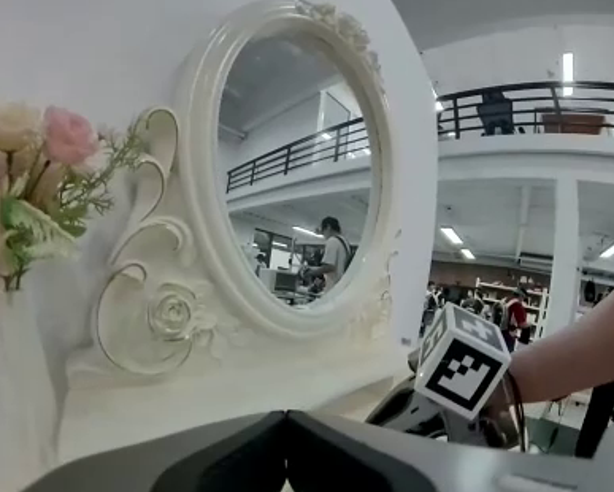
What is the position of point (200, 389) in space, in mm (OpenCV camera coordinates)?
(-133, 175, 244)

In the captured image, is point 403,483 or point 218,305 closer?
point 403,483

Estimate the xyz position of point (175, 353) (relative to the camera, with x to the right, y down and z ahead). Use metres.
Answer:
(-0.160, 0.124, 0.243)

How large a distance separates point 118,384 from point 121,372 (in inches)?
0.71

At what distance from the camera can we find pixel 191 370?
25.9cm

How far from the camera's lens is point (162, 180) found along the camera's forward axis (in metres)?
0.24

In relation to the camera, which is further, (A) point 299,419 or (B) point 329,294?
(B) point 329,294

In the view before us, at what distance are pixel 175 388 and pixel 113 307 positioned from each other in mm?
126

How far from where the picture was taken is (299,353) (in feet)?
1.31

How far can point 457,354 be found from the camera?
0.557ft

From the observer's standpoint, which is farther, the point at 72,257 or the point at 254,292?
the point at 254,292

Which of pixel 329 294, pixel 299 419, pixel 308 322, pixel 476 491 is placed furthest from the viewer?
pixel 329 294

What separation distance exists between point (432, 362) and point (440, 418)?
0.205ft

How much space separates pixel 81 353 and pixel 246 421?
251 millimetres

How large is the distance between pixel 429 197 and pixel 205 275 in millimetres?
944

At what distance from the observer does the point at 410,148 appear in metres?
0.74

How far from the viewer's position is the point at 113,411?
0.510ft

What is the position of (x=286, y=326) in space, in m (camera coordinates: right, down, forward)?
(-0.033, 0.128, 0.366)

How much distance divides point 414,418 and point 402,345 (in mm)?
526

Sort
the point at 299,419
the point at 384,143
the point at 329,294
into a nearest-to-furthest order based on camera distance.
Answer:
the point at 299,419
the point at 329,294
the point at 384,143

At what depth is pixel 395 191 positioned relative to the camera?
61.7 centimetres

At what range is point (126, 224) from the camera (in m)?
0.22

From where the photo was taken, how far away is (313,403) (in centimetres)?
25.8
